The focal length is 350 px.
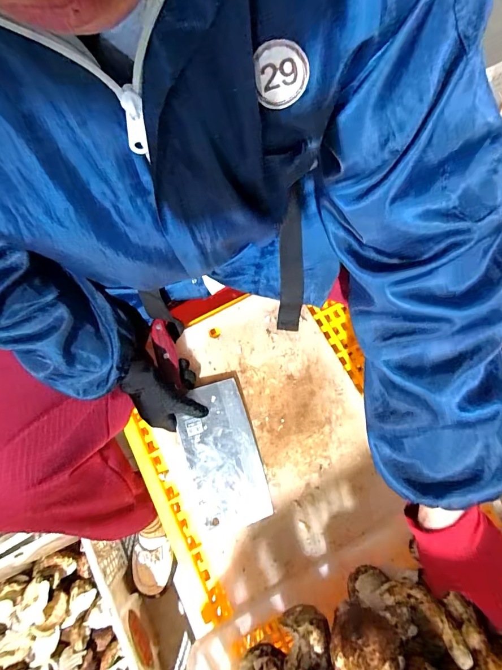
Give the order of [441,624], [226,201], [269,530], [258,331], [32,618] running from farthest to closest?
1. [32,618]
2. [258,331]
3. [269,530]
4. [441,624]
5. [226,201]

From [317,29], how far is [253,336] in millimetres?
394

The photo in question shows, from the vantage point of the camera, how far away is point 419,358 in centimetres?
28.3

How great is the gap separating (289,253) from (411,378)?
243 mm

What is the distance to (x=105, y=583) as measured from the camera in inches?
23.05

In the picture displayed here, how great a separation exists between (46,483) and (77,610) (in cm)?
45.6

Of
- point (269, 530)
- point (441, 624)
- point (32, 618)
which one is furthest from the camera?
point (32, 618)

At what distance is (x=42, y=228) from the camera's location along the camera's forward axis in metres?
0.220

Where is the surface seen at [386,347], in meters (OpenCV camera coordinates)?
(0.115, 0.010, 0.294)

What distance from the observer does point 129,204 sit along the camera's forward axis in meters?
0.227

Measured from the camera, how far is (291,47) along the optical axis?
17.2 cm

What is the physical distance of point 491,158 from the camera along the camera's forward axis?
217 millimetres

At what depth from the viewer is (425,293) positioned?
10.03 inches

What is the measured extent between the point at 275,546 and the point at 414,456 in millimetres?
245

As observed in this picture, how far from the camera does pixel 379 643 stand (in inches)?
12.34

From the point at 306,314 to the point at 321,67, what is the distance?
376 mm

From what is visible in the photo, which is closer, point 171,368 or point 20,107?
point 20,107

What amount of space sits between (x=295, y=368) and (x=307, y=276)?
0.138 metres

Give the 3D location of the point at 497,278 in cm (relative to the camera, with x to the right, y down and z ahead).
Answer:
(17.6, -4.1, 24.8)

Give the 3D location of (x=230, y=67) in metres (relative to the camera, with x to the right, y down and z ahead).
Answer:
(-0.011, -0.136, 0.177)

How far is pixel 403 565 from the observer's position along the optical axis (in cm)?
42.8

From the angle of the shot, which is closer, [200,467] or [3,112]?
[3,112]
